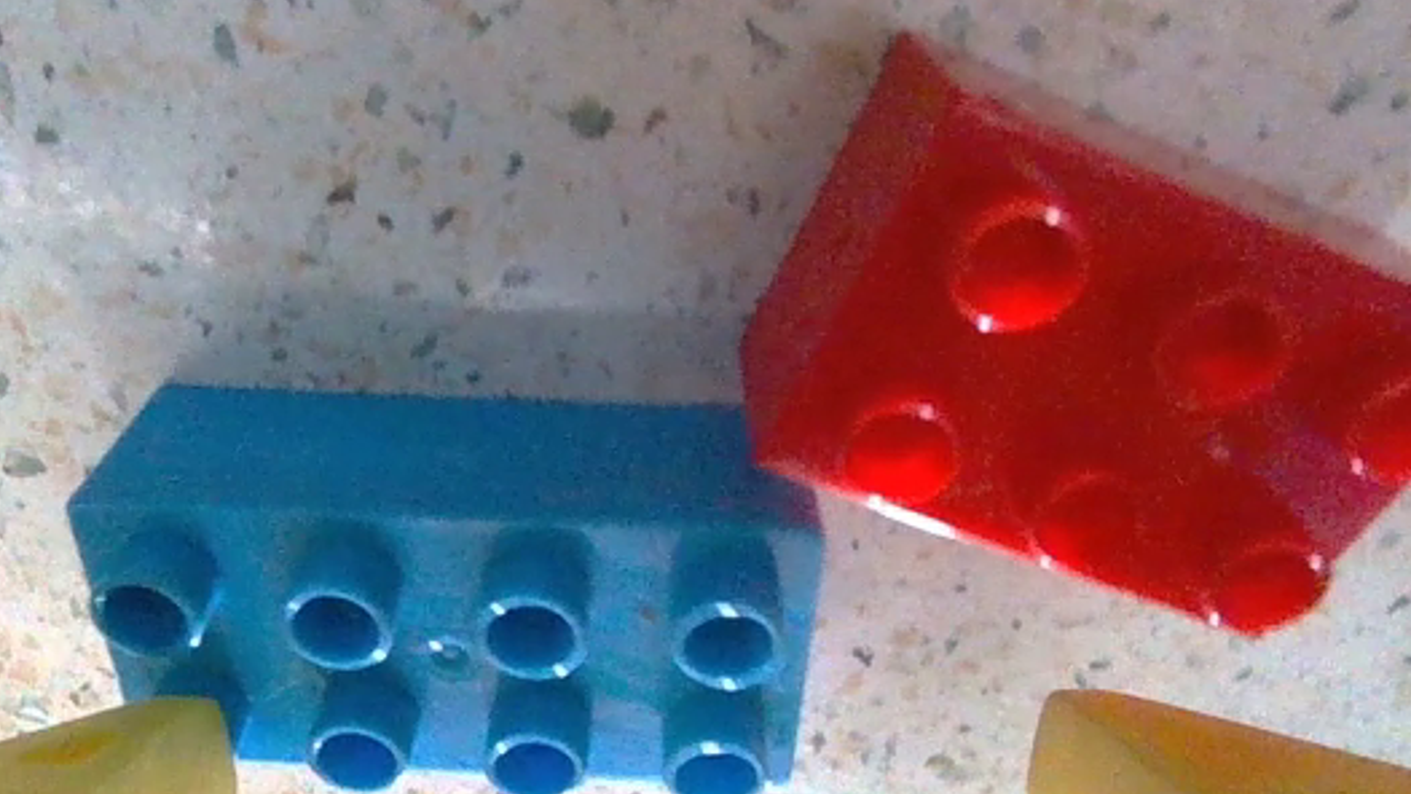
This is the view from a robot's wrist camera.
Q1. If the blue brick at pixel (x=452, y=508) slid into the red brick at pixel (x=1117, y=347), which way would the red brick at pixel (x=1117, y=347) get knocked from the camera's view, left or right?
A1. right

Q2. Suppose the blue brick at pixel (x=452, y=508) and the red brick at pixel (x=1117, y=347) swapped positions. From the camera's view, which side of the blue brick at pixel (x=452, y=508) would the red brick at pixel (x=1117, y=347) sit on, right or left?
A2. left

